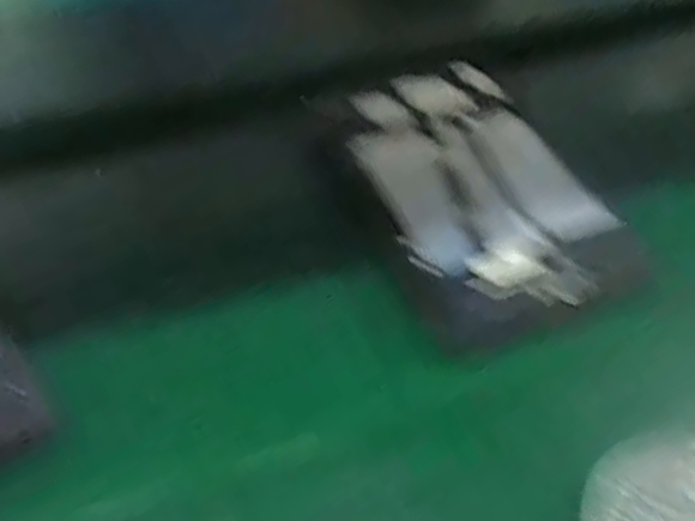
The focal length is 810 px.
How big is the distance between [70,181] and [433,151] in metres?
0.331

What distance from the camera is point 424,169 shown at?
1.762 ft

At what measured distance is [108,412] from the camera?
1.443ft

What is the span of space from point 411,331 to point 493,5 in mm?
646

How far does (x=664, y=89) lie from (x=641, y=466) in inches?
20.65

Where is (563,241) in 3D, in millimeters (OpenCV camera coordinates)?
(136, -12, 503)

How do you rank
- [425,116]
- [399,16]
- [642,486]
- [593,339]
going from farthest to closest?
[399,16], [425,116], [593,339], [642,486]

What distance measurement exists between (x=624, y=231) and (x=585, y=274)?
43mm

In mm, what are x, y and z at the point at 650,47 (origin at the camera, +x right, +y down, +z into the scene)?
(308, -217, 811)

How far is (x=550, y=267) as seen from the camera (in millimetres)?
494

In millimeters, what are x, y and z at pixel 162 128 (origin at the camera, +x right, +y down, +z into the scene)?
(-161, -115, 714)

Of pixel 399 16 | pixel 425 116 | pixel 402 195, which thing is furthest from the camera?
pixel 399 16

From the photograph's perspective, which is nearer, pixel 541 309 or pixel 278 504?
pixel 278 504

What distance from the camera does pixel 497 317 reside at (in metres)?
0.474

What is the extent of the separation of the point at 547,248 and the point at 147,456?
0.264 metres

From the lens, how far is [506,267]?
0.491 metres

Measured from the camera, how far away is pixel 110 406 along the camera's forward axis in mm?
442

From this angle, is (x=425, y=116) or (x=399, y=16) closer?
(x=425, y=116)

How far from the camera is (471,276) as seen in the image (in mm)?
488

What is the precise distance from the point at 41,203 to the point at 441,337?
39.3 cm

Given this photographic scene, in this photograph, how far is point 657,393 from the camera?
433 mm

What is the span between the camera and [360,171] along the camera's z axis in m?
0.536

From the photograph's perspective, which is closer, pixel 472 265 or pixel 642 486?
pixel 642 486
